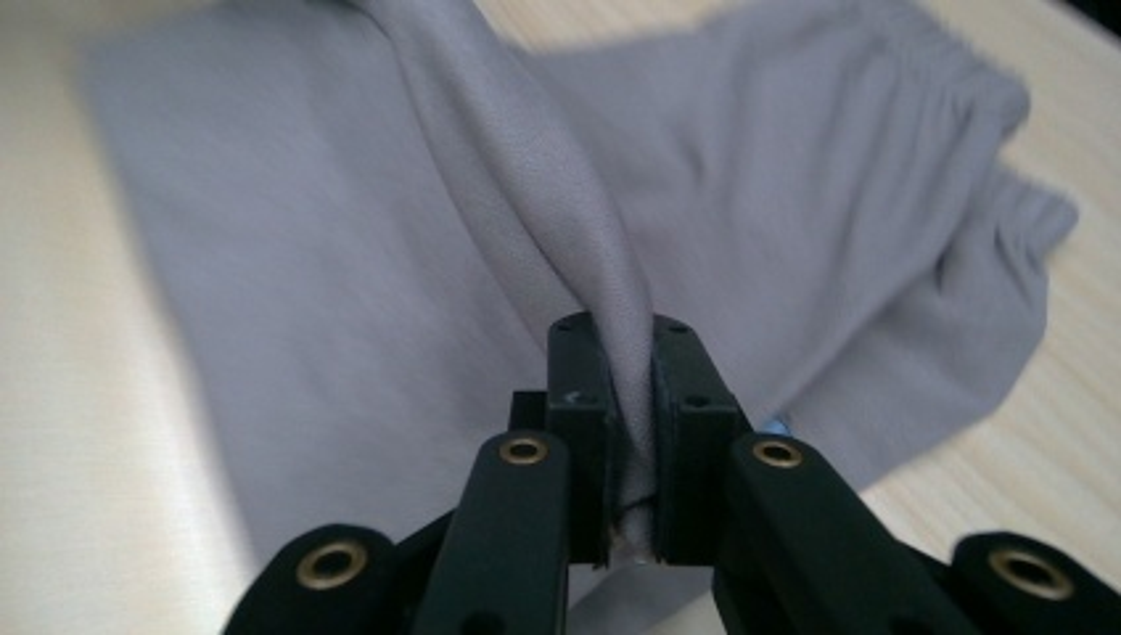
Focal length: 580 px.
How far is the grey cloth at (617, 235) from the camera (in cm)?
21.5
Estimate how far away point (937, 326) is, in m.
0.193
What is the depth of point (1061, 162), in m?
0.250
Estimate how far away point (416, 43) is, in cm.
14.1
